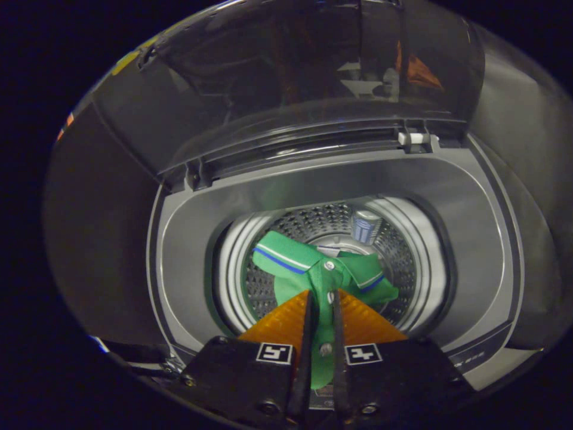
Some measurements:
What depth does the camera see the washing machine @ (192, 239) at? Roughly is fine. 22 cm.
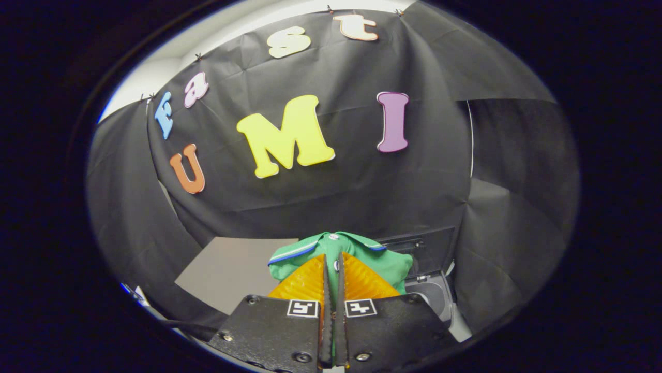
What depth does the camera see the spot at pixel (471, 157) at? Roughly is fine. 52 cm.
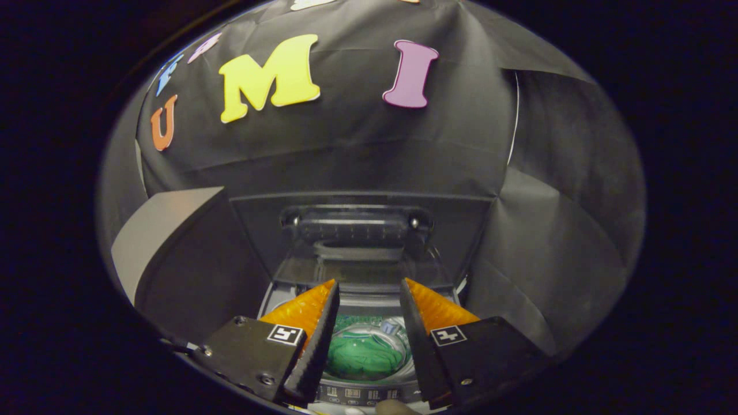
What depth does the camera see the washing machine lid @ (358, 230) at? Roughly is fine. 21 cm.
